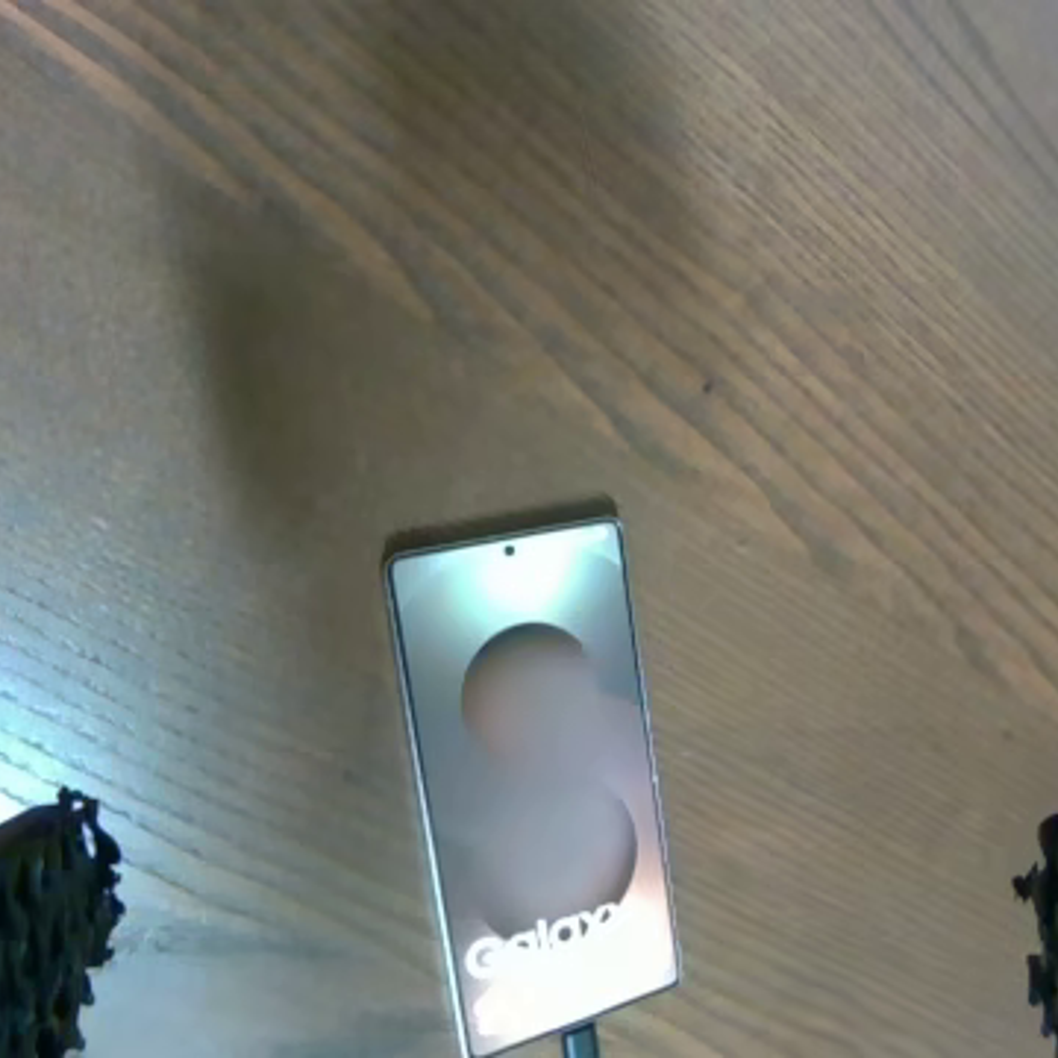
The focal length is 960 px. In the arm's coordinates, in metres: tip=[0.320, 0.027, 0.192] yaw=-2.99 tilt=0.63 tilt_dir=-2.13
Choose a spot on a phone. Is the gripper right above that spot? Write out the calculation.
Phone: pixel (512, 615)
Going straight down, the gripper lands at: (282, 648)
Offset right in the image ~ 0.067 m
Offset up in the image ~ 0.009 m
Image right, in the arm's axes = (cos(yaw), sin(yaw)) = (cos(-2.99), sin(-2.99)) = (-0.989, -0.151)
Image up, in the arm's axes = (-sin(yaw), cos(yaw)) = (0.151, -0.989)
Move = offset right * image right + offset up * image up = 0.067 * (-0.989, -0.151) + 0.009 * (0.151, -0.989) = (-0.065, -0.019) m
New position = tip + move = (0.320, 0.027) + (-0.065, -0.019) = (0.255, 0.008) m
Length of the move = sqrt((-0.065)**2 + (-0.019)**2) = 0.068 m
Lined up (within 0.02 m)? 0.068 >= 0.02, so no
